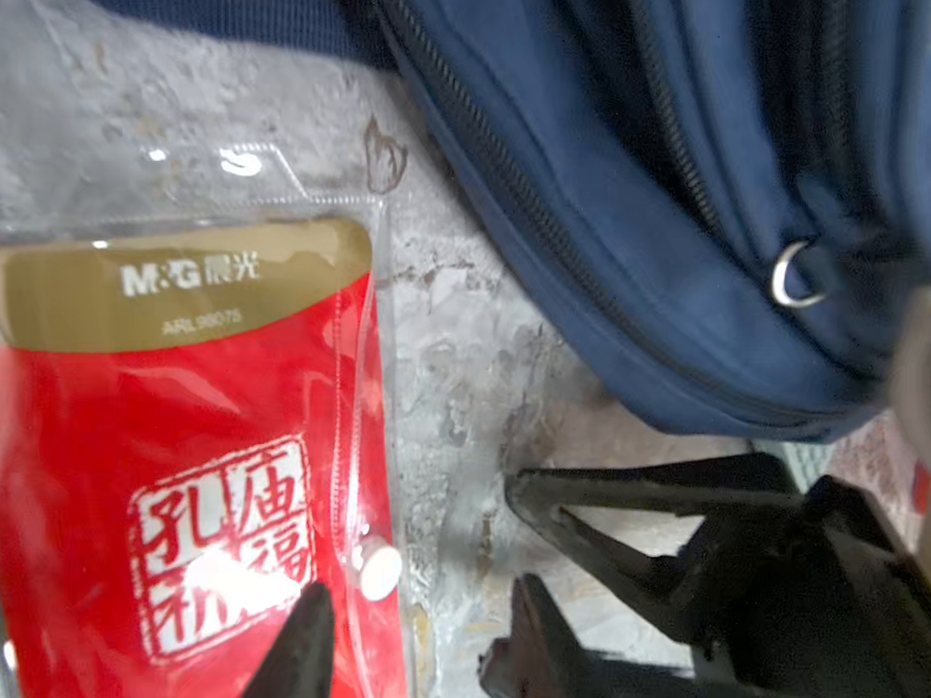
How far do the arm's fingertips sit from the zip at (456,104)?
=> 85 mm.
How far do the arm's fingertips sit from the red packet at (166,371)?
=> 62 mm.
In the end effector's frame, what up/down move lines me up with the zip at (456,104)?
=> Up: 72 mm.
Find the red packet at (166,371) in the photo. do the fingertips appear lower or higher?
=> Lower.
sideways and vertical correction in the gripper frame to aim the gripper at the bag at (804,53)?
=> Right: 66 mm, up: 81 mm.
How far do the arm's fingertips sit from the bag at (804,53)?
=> 111 mm.
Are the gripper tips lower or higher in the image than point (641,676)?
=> Higher.
